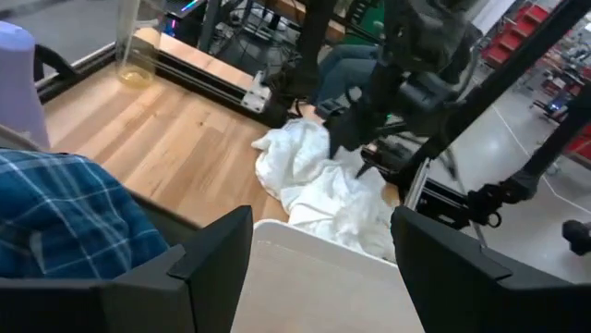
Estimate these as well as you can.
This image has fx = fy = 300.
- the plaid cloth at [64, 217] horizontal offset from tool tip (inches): 6 to the left
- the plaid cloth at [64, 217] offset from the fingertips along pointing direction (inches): 2
